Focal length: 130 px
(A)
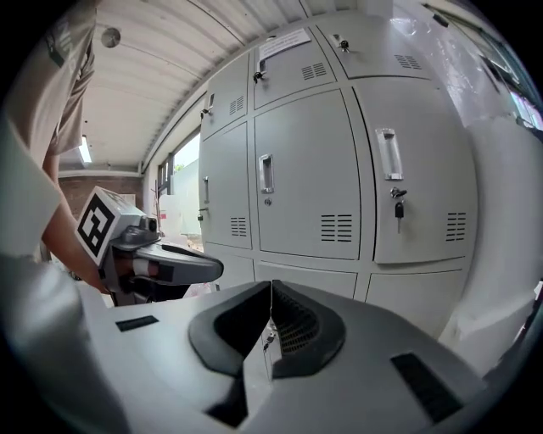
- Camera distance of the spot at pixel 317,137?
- 26.6 centimetres
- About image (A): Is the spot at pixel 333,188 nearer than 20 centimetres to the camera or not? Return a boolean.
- false
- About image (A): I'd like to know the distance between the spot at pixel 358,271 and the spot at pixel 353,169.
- 22.4 centimetres
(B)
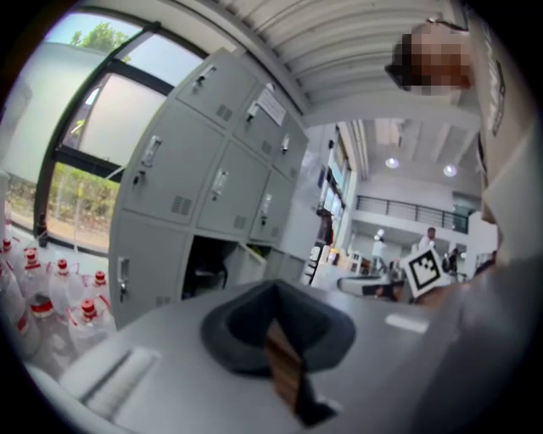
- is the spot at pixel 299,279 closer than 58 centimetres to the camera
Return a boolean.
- false
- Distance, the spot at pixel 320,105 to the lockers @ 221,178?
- 183.8 centimetres
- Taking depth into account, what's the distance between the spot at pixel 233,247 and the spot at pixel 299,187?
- 77.3 centimetres
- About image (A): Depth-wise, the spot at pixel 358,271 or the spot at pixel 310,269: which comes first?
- the spot at pixel 358,271
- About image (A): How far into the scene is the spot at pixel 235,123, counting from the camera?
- 38.5 centimetres
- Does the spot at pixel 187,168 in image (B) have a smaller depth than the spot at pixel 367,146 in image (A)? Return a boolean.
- false
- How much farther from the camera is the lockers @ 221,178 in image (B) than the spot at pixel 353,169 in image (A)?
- 29.1 centimetres
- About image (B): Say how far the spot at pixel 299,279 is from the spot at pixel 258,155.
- 78.5 centimetres
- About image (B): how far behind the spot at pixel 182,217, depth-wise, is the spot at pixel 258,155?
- 20.9 centimetres
